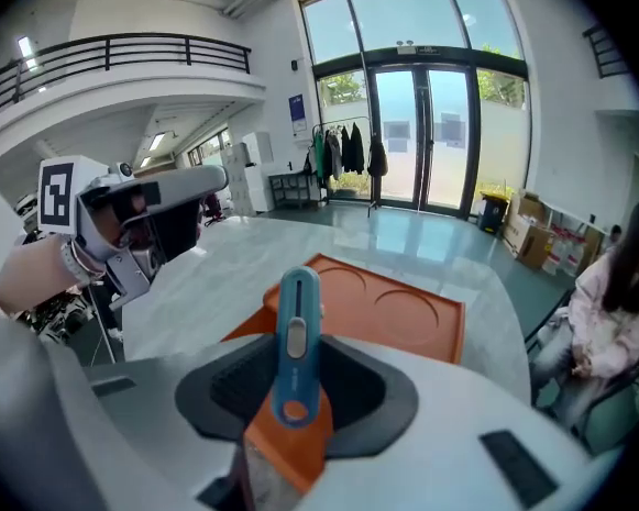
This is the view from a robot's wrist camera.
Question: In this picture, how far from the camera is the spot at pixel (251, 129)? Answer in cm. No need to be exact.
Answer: Looks like 285 cm.

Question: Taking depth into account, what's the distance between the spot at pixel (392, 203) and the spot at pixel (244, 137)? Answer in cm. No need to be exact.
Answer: I'd say 315 cm.

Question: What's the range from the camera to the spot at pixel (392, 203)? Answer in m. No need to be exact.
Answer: Looks like 2.79 m.

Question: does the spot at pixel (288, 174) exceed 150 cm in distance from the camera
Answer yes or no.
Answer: yes

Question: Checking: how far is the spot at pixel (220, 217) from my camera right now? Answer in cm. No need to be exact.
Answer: Close to 405 cm.

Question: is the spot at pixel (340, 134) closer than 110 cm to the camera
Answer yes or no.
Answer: no

